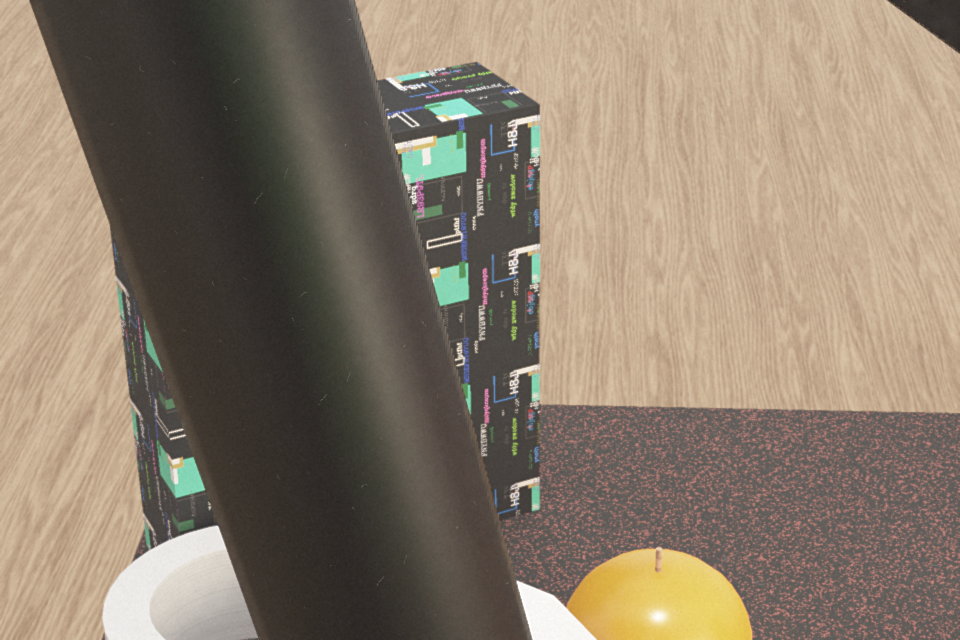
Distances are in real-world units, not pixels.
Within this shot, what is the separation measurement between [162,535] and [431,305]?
0.407 meters

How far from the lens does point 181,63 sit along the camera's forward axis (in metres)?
0.417

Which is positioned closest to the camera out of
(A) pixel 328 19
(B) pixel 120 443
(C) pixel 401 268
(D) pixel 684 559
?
(A) pixel 328 19

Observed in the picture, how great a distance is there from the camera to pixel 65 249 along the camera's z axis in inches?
102.07

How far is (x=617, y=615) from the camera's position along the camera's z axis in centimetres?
72.8

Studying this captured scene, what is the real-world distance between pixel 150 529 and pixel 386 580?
1.341ft

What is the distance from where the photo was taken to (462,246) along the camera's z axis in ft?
2.698

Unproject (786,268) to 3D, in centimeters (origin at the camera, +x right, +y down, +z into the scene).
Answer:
(40.5, -6.8, 251.0)

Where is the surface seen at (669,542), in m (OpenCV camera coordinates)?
(0.088, 0.103, 0.882)

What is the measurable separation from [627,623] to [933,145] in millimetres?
2271

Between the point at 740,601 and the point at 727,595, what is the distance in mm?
12

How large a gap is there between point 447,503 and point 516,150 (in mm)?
351

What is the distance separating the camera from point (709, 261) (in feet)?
8.307

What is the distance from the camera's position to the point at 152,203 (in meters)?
0.437

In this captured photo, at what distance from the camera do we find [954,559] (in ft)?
2.843

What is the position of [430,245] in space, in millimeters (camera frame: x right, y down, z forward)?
(-21, -32, 815)

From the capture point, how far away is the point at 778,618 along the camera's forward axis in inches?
32.64

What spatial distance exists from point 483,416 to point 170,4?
0.475 metres

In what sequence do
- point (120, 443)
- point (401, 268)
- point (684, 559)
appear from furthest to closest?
point (120, 443) → point (684, 559) → point (401, 268)

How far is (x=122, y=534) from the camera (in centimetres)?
198.0

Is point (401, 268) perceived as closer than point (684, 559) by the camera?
Yes

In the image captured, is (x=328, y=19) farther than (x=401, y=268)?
No

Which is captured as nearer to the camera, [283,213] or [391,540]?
[283,213]
